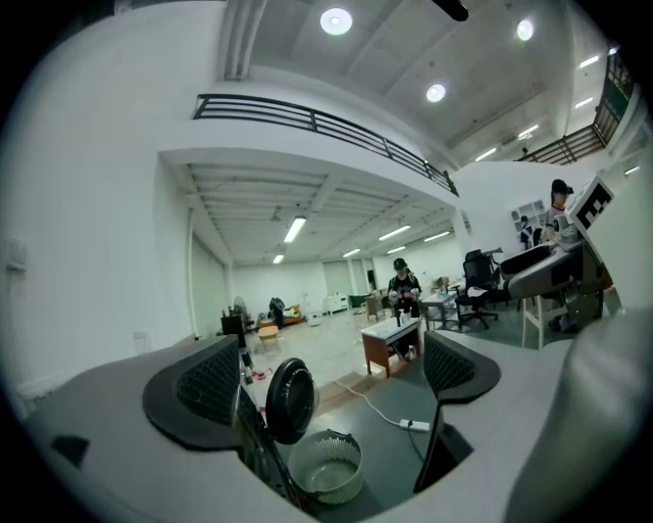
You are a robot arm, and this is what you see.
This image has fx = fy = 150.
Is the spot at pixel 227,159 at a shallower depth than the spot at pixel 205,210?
Yes
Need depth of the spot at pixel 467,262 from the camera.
I'd estimate 7.2 ft.
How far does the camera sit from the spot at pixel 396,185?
The camera is 7.0 ft from the spot at pixel 396,185.
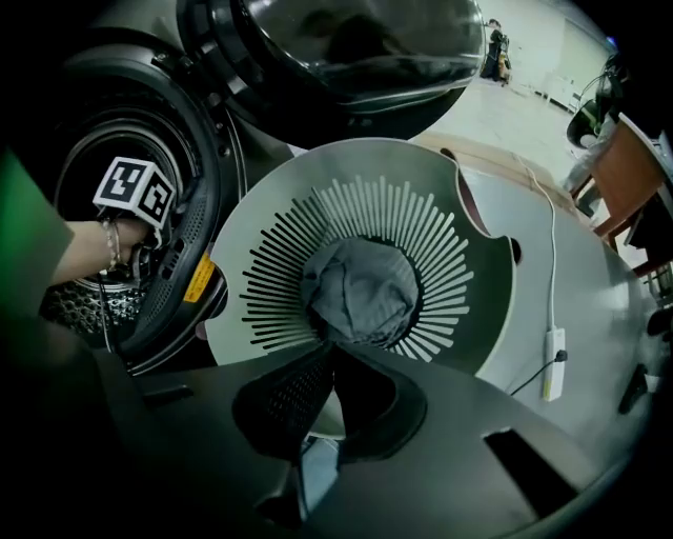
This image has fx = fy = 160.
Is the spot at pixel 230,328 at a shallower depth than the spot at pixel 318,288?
Yes
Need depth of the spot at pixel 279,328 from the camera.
I'd estimate 0.9 ft.
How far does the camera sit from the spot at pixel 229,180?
The camera is 0.7 ft from the spot at pixel 229,180.
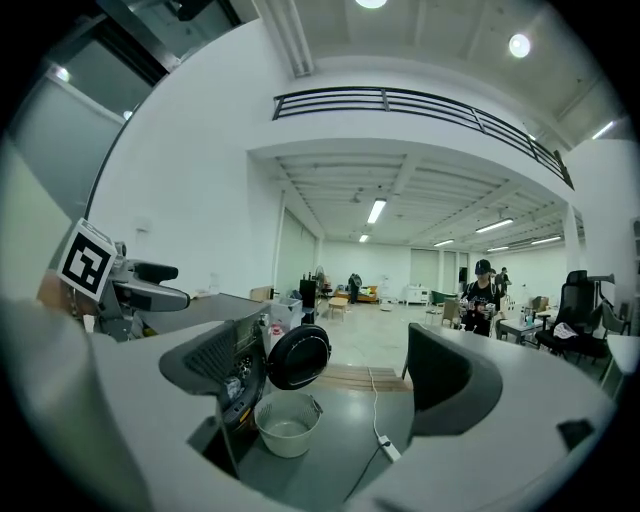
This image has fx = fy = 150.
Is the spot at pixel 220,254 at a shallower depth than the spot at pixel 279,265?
Yes
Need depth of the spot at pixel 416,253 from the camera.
I'd estimate 18.4 ft.
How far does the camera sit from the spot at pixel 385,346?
The camera is 7.8 ft from the spot at pixel 385,346.
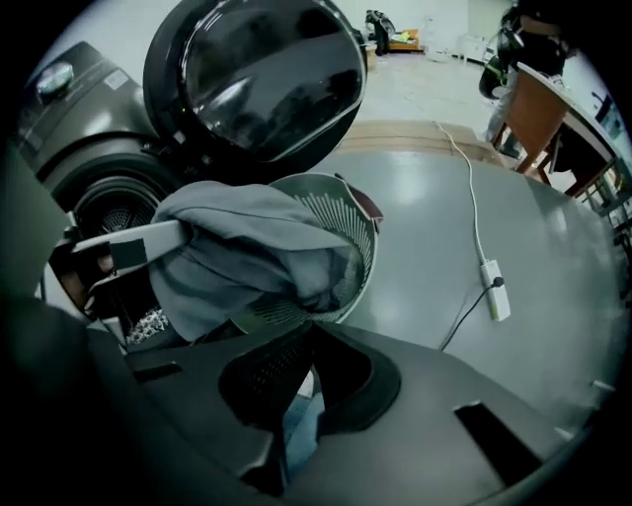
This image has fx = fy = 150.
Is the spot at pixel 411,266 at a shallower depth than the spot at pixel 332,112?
No
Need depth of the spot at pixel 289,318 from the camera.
I'd estimate 1.1 ft.
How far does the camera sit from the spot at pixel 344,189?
The camera is 0.9 ft from the spot at pixel 344,189.
